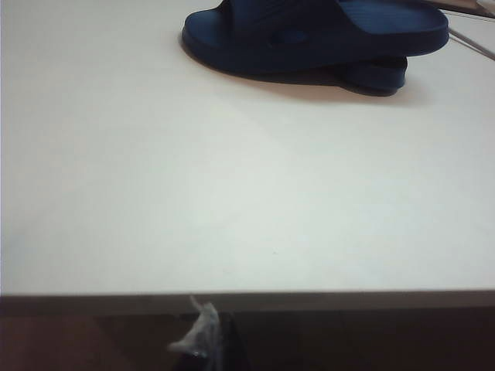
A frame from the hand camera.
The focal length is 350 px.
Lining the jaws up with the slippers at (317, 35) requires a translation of 0.067 meters to the right and 0.042 meters up.
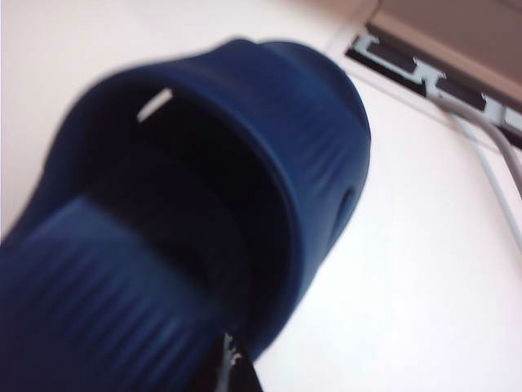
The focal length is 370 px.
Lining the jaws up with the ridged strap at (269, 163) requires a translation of 0.009 meters to the right and 0.031 meters up.
